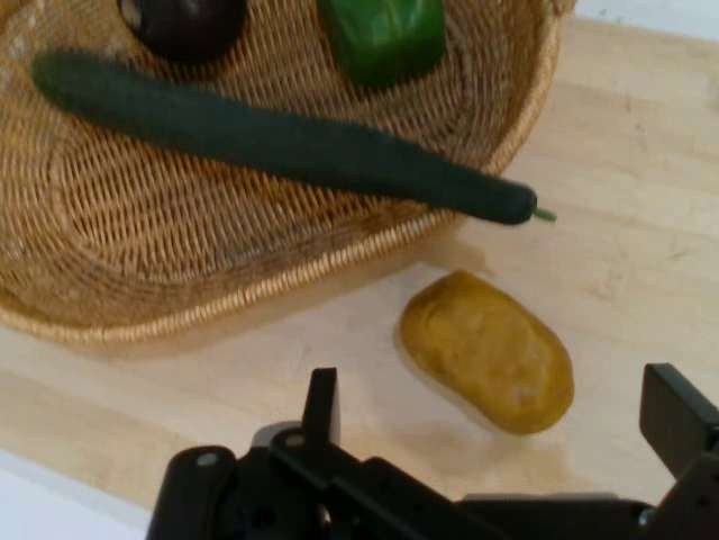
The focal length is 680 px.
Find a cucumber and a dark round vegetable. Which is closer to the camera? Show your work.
Cucumber: pixel (333, 154), depth ~ 32.2 cm
Dark round vegetable: pixel (183, 30), depth ~ 38.8 cm
Comparison: 32.2 < 38.8
Closer to the camera: cucumber
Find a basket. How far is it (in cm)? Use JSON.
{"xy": [133, 241], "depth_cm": 41.9}
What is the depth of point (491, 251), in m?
0.388
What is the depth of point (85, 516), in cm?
39.6
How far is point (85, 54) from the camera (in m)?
0.426
